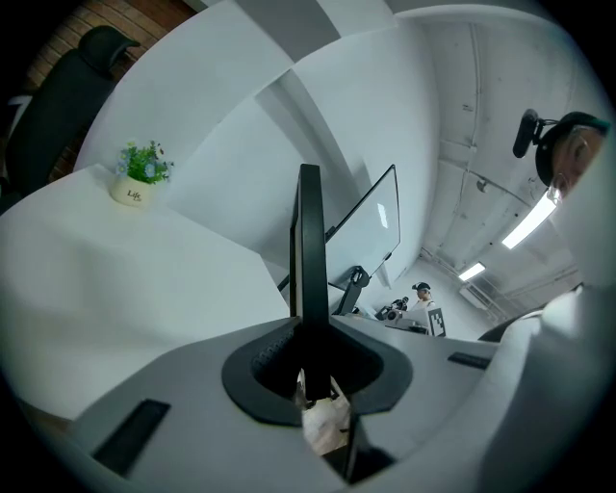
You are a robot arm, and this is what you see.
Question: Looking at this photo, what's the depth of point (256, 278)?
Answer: Around 0.546m

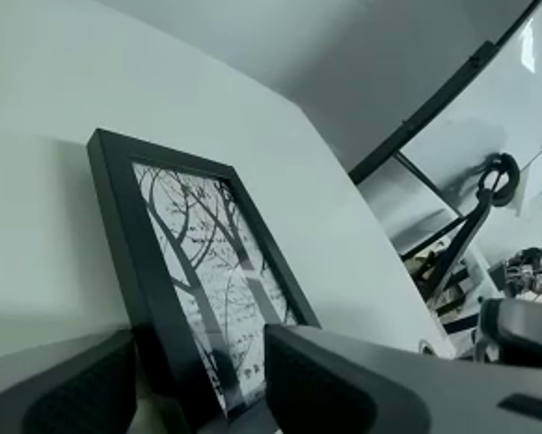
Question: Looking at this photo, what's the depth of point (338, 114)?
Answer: Around 0.896m

